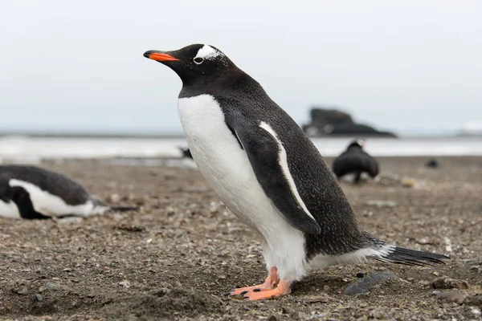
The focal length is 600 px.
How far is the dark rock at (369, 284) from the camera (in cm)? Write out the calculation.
Endpoints: (344, 294), (390, 271)
Real size ≈ 32.0 cm
Size in pixels = √((390 − 344)² + (294 − 271)²) = 51 px
Distance from the camera = focal length × real size / size in pixels = 600 × 32.0 / 51 = 376.5 cm
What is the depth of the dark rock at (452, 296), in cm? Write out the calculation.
Endpoints: (438, 293), (466, 299)
Real size ≈ 15.4 cm
Size in pixels = √((466 − 438)² + (299 − 293)²) = 29 px
Distance from the camera = focal length × real size / size in pixels = 600 × 15.4 / 29 = 318.6 cm
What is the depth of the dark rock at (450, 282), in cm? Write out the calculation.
Endpoints: (431, 284), (468, 284)
Real size ≈ 22.4 cm
Size in pixels = 468 − 431 = 37 px
Distance from the camera = focal length × real size / size in pixels = 600 × 22.4 / 37 = 363.2 cm
